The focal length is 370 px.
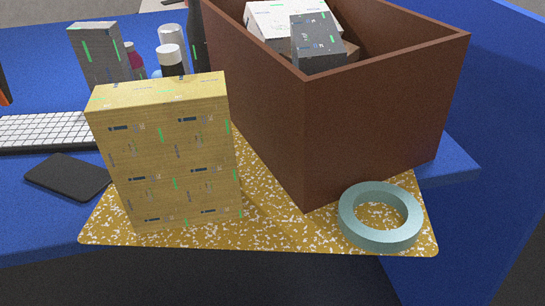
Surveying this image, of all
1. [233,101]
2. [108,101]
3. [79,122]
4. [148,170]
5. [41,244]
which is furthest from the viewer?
[79,122]

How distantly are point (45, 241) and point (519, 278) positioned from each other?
1656 millimetres

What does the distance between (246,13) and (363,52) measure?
0.231 metres

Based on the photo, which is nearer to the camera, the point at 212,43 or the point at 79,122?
the point at 212,43

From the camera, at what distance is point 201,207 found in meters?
0.526

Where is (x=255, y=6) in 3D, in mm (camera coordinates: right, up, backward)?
(-31, 263, -668)

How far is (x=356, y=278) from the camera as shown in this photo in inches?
59.60

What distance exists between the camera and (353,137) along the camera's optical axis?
1.661ft

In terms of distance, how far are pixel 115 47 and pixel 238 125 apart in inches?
11.32

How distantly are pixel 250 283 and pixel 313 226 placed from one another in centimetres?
108.6

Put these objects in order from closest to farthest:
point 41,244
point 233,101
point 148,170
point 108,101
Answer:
point 108,101, point 148,170, point 41,244, point 233,101

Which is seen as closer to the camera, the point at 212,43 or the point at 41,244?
the point at 41,244

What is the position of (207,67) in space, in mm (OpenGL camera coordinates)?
(-145, 192, -830)

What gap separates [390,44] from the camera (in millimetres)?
630

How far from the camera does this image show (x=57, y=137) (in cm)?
71.3

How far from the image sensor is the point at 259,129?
0.612 meters

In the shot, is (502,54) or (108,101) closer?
(108,101)

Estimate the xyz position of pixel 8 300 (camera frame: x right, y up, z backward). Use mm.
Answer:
(-1074, -601, -1514)

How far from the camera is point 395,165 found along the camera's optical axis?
1.941 feet

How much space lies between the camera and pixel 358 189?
55.5cm

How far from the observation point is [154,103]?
41.5 centimetres

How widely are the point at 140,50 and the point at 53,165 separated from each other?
521 millimetres

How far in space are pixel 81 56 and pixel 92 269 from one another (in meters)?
1.180
